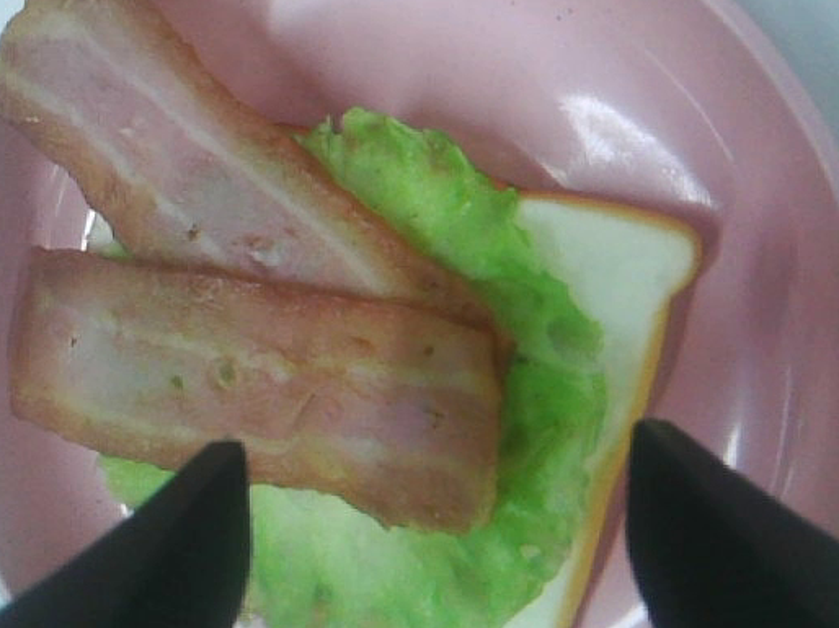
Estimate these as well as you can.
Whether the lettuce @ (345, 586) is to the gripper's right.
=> no
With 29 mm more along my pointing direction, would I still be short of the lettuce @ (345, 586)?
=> yes
